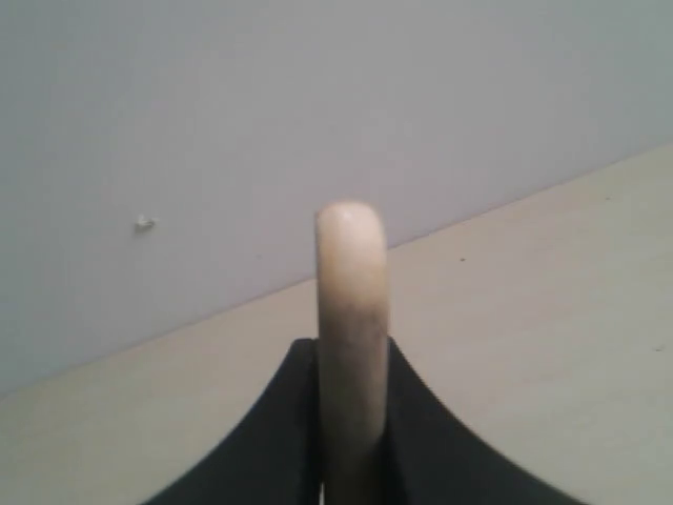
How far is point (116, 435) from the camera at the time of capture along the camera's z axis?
1.508ft

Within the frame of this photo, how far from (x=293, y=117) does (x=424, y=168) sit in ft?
0.405

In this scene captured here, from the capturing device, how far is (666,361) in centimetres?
26.6

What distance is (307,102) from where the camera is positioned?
0.441 meters

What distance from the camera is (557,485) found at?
0.790ft

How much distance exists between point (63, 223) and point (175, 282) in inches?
4.84

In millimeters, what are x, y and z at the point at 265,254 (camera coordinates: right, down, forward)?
(-70, 22, 523)

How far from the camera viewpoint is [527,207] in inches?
17.63

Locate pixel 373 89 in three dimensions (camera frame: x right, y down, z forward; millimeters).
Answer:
(32, -118, 430)

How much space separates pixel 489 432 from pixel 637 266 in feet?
0.479

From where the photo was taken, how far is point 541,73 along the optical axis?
0.410 meters

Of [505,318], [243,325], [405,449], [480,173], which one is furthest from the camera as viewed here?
[243,325]

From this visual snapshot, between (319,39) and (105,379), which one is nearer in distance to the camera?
(319,39)

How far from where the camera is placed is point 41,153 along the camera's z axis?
0.488m

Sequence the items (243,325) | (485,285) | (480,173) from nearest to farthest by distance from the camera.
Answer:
(485,285)
(480,173)
(243,325)

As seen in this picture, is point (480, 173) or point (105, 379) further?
point (105, 379)

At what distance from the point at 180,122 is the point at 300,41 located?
0.428ft

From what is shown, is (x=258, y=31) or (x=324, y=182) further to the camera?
(x=324, y=182)

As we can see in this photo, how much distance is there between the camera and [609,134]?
0.429 metres

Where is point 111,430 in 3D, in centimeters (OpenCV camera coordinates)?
(-20.0, 17.8, 47.0)

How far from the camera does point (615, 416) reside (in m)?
0.255

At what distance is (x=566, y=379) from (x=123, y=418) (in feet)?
1.257

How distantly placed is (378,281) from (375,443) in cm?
2.7
